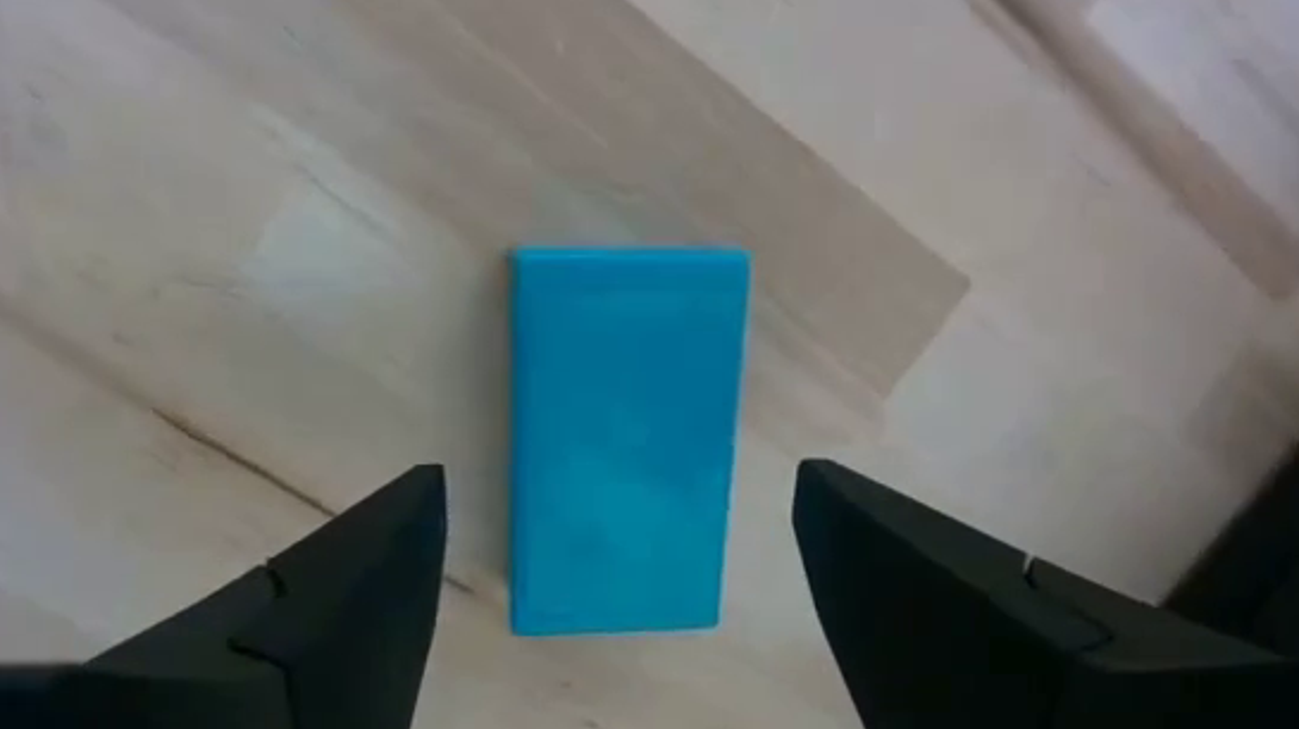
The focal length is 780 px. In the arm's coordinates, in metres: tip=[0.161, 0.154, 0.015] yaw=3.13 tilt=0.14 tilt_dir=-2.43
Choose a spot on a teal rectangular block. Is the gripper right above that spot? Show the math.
Teal rectangular block: pixel (628, 437)
Where the gripper would land: (625, 468)
Offset right in the image ≈ 0.001 m
Offset up in the image ≈ 0.005 m
Image right, in the arm's axes = (cos(yaw), sin(yaw)) = (cos(3.13), sin(3.13)) = (-1.000, 0.012)
Image up, in the arm's axes = (-sin(yaw), cos(yaw)) = (-0.012, -1.000)
Move = offset right × image right + offset up × image up = 0.001 × (-1.000, 0.012) + 0.005 × (-0.012, -1.000) = (-0.001, -0.005) m
New position = tip + move = (0.161, 0.154) + (-0.001, -0.005) = (0.160, 0.149) m
Length of the move = √((-0.001)² + (-0.005)²) = 0.005 m
Lined up (within 0.02 m)? 0.005 < 0.02, so yes
